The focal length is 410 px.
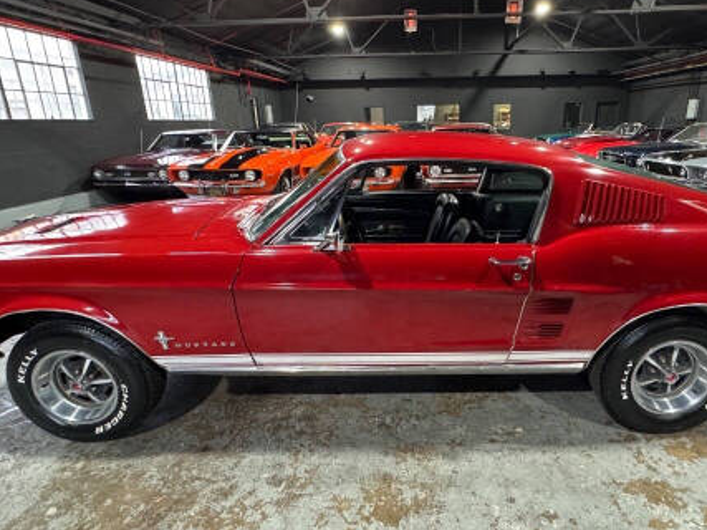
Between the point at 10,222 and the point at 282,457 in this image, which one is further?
the point at 10,222

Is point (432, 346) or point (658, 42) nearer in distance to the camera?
point (432, 346)

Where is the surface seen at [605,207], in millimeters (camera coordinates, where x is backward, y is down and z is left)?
(-1803, -278, -1224)

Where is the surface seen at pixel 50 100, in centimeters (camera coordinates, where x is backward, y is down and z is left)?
(-895, -331, 589)

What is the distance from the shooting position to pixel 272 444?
2.27 meters

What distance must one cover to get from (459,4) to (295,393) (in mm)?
17427

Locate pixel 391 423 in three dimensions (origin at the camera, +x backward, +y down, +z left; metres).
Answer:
(-2.32, 0.89, -0.24)

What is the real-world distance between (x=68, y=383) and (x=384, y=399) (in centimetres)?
170

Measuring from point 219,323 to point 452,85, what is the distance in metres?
19.3

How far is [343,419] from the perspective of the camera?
2.39 meters

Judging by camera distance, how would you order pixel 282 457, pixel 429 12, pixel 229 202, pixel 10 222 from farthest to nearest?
pixel 429 12 > pixel 10 222 > pixel 229 202 > pixel 282 457

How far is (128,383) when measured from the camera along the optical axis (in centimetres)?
228

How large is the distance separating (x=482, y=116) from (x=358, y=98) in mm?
6081

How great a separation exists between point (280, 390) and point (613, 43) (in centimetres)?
2090

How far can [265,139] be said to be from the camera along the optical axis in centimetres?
893

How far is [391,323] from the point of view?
1992 millimetres

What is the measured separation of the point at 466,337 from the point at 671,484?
116 cm

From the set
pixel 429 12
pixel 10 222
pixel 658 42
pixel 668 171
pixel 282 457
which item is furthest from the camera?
pixel 429 12

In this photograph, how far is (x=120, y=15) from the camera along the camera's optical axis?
9.94 meters

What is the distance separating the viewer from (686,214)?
1767 millimetres

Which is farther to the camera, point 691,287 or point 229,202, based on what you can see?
point 229,202

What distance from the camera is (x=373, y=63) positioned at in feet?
61.3

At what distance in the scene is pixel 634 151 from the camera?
23.7 ft
